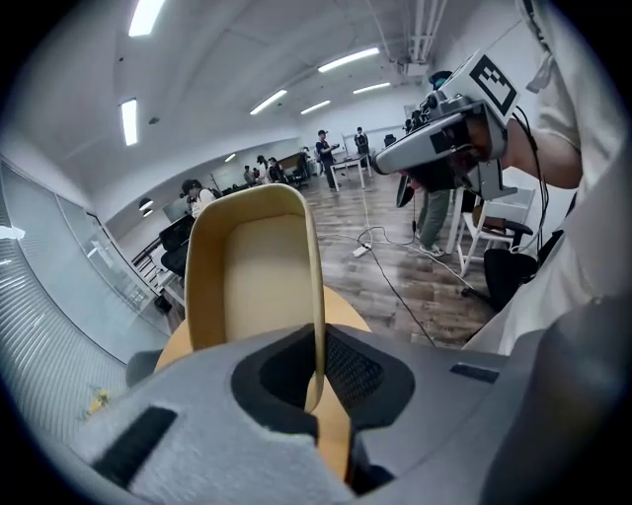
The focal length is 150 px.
Question: Is the point at (450, 290) more remote from the camera than the point at (232, 140)?
Answer: No

Question: Distance of the point at (453, 243) from the lens?
Answer: 1.23 m

Question: Depth of the point at (230, 167) from the viewer?
Answer: 4.07 m

